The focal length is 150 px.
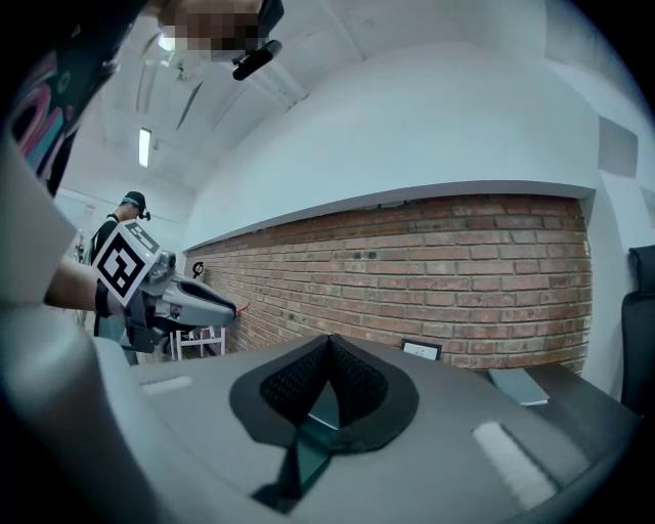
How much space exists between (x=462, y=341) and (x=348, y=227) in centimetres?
69.1

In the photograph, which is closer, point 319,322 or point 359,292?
point 359,292

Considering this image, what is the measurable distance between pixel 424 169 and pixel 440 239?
0.277 metres

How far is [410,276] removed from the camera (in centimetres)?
57.6

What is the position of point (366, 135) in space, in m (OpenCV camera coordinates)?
(0.176, -0.602, 0.622)

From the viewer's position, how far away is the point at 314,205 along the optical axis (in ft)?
2.374

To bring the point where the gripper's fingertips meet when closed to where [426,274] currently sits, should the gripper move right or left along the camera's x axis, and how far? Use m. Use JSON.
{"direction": "right", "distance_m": 0.379}

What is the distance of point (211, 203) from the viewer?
69.49 inches

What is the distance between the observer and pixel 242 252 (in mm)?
1285

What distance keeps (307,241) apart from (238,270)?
803mm

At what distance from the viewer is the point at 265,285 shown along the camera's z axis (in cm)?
102.5

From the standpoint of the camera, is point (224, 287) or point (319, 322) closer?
point (319, 322)

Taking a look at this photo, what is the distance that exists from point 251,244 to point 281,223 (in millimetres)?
435

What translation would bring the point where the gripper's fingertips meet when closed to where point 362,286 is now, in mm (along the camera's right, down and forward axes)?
(150, 64, 566)

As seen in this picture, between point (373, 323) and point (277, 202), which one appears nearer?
point (373, 323)

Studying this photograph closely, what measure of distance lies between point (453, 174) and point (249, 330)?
1.495 meters

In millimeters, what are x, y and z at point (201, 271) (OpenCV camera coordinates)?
(-1648, 153, 1635)

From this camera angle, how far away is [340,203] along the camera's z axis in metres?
0.678

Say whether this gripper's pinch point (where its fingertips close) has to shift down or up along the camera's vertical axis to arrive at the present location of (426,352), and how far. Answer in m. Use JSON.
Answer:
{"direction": "down", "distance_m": 0.281}

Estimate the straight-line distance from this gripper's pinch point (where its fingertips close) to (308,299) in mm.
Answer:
735

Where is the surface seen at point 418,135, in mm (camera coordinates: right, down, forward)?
(363, -516, 489)

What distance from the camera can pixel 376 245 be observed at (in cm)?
67.1

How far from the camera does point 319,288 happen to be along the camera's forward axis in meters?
0.789

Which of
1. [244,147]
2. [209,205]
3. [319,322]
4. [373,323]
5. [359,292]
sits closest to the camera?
[373,323]

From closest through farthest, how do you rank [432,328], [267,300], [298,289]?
[432,328] < [298,289] < [267,300]

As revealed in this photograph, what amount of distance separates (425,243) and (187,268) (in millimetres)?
3954

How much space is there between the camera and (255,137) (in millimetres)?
1413
